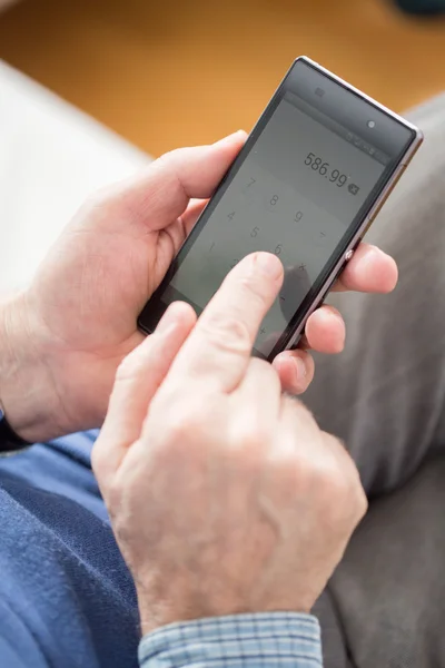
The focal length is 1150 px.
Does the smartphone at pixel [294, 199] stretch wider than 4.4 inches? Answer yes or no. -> no
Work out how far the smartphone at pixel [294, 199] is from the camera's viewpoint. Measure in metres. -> 0.472 metres
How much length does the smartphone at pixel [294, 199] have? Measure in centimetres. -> 13.0 centimetres
